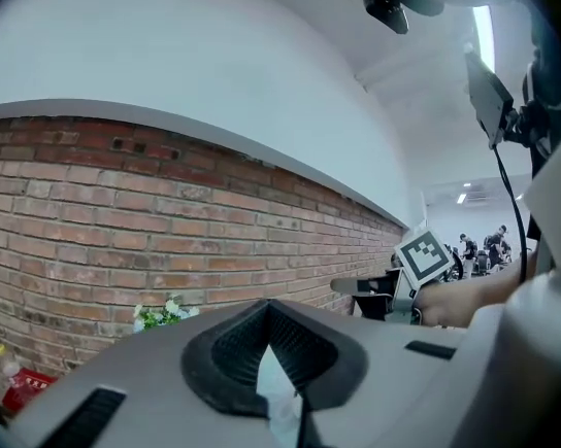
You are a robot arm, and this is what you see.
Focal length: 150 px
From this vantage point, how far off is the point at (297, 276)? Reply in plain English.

It's roughly 0.719 meters from the lens.

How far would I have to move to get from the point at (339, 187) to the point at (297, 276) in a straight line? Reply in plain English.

Roughly 0.508 meters in a straight line.

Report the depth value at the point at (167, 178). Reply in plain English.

Roughly 0.400 meters.

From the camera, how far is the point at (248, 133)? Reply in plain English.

Around 0.427 meters.

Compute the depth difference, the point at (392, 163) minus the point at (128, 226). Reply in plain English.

Looks like 1.175 meters.

